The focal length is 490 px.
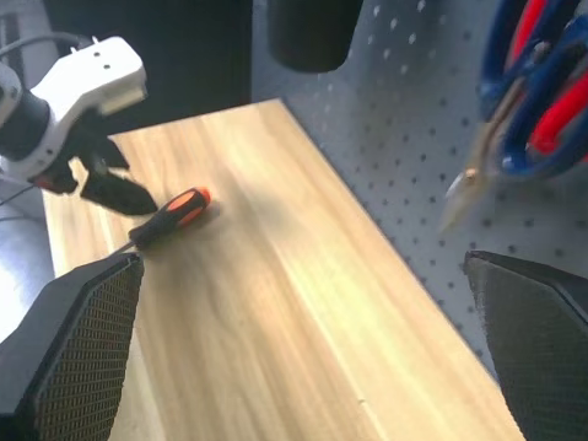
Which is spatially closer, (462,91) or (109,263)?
(109,263)

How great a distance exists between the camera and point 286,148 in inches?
21.46

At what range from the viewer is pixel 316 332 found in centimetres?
38.4

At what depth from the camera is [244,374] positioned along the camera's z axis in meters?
0.355

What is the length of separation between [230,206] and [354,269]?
0.446 feet

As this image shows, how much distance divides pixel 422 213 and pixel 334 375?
0.145m

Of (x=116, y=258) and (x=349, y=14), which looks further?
(x=349, y=14)

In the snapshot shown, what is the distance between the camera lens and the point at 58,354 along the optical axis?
0.062m

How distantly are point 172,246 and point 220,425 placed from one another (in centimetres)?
17.1

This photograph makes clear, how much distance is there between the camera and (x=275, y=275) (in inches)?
16.52

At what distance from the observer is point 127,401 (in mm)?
331

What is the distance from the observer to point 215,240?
1.457 ft

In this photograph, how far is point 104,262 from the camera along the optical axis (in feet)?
0.293

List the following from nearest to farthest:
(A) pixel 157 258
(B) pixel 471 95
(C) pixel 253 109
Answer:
(B) pixel 471 95 < (A) pixel 157 258 < (C) pixel 253 109

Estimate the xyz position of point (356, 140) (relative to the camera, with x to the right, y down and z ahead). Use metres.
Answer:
(0.058, -0.076, 0.464)

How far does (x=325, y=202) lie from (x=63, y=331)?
428mm

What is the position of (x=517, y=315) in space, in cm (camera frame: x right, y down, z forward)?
(3.9, 1.7, 8.8)

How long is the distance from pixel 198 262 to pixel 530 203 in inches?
10.34

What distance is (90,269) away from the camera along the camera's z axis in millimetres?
84

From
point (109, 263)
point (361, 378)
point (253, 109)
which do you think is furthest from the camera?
point (253, 109)

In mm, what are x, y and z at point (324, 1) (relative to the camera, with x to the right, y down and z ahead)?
(19, -136, 302)

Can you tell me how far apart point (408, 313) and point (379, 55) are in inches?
8.22
